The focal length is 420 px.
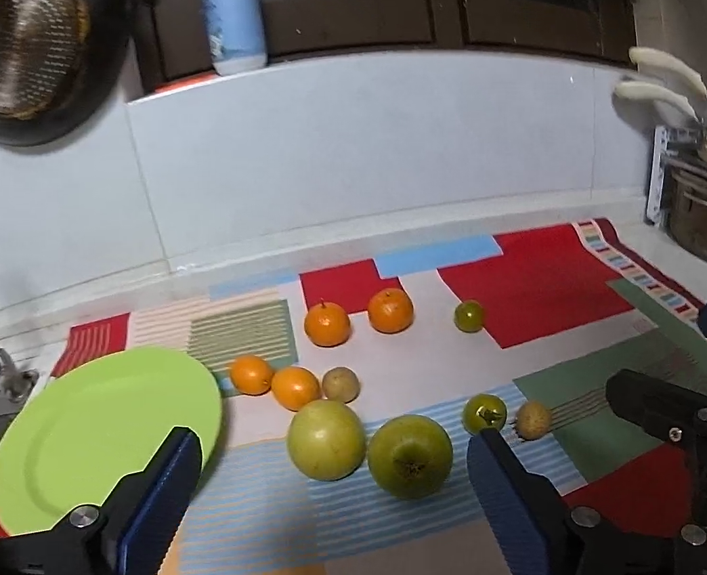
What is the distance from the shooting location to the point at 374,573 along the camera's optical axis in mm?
184

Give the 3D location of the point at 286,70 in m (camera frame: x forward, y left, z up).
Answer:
(0.390, 0.067, 0.229)

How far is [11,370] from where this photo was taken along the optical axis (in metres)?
0.35

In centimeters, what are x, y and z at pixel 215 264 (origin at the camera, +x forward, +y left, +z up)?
(46.4, 15.9, 2.8)

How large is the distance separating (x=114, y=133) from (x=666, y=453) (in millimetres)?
573

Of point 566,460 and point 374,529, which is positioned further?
point 566,460

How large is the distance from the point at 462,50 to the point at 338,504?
53.7 centimetres

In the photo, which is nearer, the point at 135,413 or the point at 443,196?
the point at 135,413

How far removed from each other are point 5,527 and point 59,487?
60mm

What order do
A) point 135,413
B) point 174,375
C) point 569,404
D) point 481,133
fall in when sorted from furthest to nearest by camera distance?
point 481,133
point 174,375
point 135,413
point 569,404

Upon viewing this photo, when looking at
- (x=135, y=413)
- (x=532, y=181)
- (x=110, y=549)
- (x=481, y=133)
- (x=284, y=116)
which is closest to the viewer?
(x=110, y=549)

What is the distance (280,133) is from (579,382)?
1.227 feet

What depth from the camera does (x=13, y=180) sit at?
13.87 inches

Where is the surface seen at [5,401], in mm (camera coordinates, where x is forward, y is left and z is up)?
(357, 420, -128)

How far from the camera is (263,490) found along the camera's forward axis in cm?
23.9

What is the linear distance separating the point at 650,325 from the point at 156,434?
18.24 inches

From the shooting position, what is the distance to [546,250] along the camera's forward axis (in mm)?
477

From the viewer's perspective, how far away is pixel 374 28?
1.468 ft

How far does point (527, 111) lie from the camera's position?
46.8 centimetres

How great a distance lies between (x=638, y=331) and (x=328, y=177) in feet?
1.20

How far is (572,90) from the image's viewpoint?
0.47 m

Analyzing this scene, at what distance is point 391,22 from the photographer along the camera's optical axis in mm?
448
